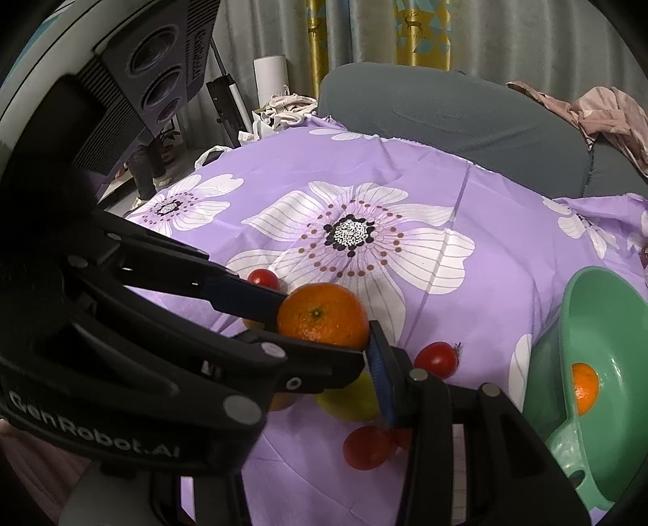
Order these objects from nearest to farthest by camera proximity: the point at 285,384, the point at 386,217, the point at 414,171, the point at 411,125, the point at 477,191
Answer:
the point at 285,384 < the point at 386,217 < the point at 477,191 < the point at 414,171 < the point at 411,125

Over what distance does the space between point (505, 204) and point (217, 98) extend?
142.9cm

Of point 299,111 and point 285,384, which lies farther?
point 299,111

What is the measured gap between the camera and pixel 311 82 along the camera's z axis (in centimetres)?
100.6

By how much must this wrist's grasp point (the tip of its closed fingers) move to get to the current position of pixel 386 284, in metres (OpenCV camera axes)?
(0.052, -0.019, 0.083)

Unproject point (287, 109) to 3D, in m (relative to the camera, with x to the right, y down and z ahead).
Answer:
(-0.119, -0.495, 0.671)

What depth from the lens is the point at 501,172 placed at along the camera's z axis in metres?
0.41

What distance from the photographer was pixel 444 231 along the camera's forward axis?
221 millimetres

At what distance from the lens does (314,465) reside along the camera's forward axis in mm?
113

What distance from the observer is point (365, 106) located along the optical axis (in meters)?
0.56

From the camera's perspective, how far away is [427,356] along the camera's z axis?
0.15 metres

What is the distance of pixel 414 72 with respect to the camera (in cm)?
47.1

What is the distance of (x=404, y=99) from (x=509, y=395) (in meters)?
0.63

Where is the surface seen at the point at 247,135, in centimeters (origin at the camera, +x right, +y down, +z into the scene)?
(-31.9, -53.0, 88.2)

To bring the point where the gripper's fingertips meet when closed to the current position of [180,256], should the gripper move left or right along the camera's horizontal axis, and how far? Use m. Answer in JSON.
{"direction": "left", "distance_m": 0.066}

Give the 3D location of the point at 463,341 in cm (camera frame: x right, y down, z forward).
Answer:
(10.2, 5.7, 15.8)

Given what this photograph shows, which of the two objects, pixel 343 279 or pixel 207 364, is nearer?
pixel 207 364

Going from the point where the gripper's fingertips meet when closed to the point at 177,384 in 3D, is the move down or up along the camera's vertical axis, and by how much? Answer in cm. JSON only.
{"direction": "up", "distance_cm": 1.7}

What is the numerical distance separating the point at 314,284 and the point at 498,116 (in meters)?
0.57

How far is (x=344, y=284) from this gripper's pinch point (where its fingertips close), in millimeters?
93

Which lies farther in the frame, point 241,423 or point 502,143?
point 502,143

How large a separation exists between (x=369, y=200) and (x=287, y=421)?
231mm

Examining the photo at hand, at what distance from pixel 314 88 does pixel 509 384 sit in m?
1.30

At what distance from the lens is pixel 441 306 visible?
18.7 cm

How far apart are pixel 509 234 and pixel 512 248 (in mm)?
31

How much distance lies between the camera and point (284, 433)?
0.427 feet

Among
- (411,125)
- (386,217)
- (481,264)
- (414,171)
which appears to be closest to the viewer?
(481,264)
